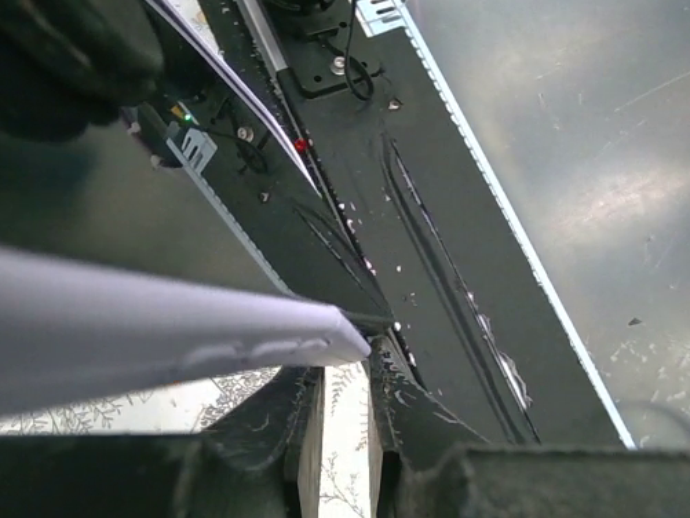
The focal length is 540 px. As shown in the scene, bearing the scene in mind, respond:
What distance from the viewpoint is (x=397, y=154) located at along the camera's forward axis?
0.430 m

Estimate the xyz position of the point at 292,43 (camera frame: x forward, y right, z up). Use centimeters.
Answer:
(44.0, -4.2, 17.4)

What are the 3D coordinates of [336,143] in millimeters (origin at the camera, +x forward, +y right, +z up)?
(425, -6, 90)

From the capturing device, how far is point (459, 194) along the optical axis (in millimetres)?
425

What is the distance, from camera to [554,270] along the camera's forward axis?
0.420 metres

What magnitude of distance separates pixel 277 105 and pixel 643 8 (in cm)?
36.4

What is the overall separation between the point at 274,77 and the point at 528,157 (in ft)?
0.716

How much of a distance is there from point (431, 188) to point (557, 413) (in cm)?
19.4

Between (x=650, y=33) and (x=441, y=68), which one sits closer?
(x=441, y=68)

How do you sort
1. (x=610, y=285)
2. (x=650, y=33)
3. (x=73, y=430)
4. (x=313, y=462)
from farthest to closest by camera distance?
(x=650, y=33) → (x=610, y=285) → (x=73, y=430) → (x=313, y=462)

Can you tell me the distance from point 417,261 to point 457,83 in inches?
6.42

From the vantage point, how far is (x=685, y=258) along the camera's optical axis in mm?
440

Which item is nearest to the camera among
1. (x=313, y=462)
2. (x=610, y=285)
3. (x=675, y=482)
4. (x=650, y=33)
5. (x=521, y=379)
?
(x=675, y=482)

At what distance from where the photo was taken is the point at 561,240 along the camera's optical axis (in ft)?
1.406

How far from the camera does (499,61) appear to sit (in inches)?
18.49

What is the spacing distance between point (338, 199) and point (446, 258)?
9.5cm

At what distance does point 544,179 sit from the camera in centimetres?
44.2

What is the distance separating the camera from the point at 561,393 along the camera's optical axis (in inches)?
15.34

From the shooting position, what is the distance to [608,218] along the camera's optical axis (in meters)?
0.440

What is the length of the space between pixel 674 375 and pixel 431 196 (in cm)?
23.5

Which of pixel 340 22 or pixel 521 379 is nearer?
pixel 521 379

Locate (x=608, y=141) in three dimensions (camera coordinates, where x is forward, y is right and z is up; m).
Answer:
(0.462, 0.227, 0.101)

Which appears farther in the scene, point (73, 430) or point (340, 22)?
point (340, 22)
